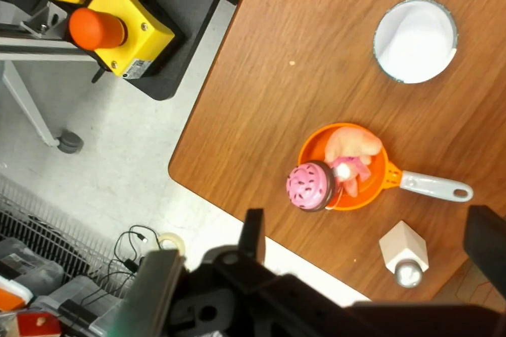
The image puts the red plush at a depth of 33.7 centimetres.
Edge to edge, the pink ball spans 4.4 centimetres.
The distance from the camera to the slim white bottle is 35.0 centimetres.
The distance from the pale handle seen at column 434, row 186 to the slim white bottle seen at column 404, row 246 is 6.3 centimetres.
